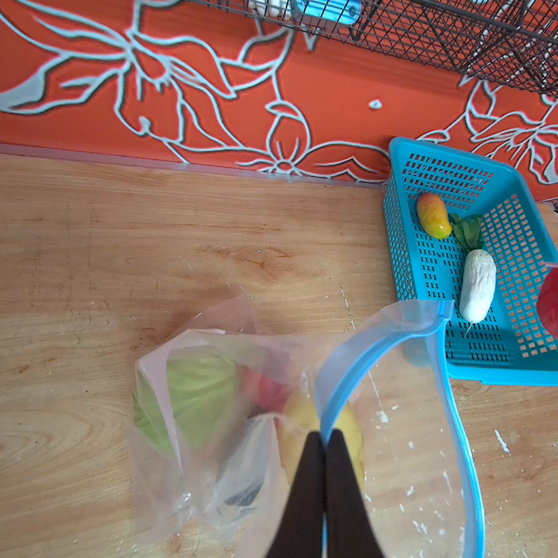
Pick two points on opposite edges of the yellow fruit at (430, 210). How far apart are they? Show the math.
True size ≈ 8.0 cm
Edges: (426, 193), (439, 239)
Size in the image = √((439 - 426)² + (239 - 193)²) = 48 px
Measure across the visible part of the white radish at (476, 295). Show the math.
True size ≈ 12.1 cm
Edges: (473, 322), (482, 249)
Size in the image = √((482 - 473)² + (322 - 249)²) = 74 px
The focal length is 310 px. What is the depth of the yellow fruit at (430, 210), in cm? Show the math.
Distance = focal length · true size / size in the image = 310 · 8.0 / 48 = 51.7 cm
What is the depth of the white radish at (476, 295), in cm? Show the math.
Distance = focal length · true size / size in the image = 310 · 12.1 / 74 = 50.7 cm
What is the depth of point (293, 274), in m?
0.455
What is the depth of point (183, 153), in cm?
49.7
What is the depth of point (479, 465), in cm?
40.3
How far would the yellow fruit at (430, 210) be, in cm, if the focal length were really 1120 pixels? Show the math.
Distance = focal length · true size / size in the image = 1120 · 8.0 / 48 = 186.7 cm
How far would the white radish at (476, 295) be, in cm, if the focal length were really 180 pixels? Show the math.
Distance = focal length · true size / size in the image = 180 · 12.1 / 74 = 29.4 cm
